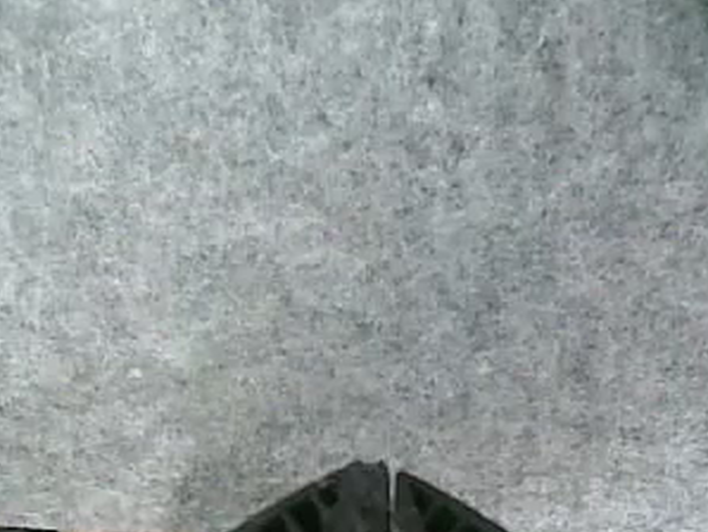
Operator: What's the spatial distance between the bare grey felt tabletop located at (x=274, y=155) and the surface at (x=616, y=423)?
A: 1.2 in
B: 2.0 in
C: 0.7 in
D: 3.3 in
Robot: D
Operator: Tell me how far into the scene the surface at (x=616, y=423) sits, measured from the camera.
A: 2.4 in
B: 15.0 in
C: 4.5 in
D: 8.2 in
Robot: D
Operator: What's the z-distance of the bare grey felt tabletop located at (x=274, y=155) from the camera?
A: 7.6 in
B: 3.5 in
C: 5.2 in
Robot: A
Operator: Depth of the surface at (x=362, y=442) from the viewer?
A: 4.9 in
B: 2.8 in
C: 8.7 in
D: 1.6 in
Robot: C
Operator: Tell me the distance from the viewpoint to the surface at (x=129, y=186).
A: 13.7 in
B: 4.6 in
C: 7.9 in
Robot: C
